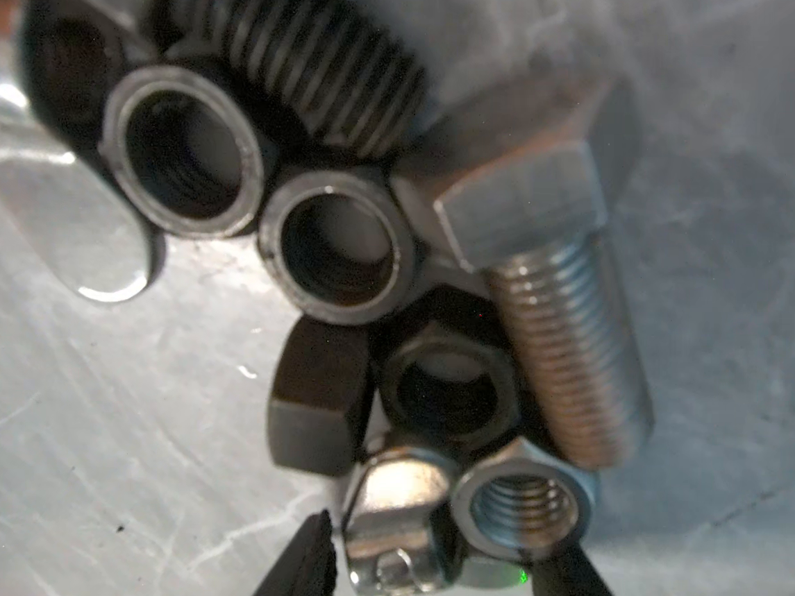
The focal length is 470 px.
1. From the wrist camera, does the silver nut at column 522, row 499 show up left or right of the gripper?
Right, judging by the image.
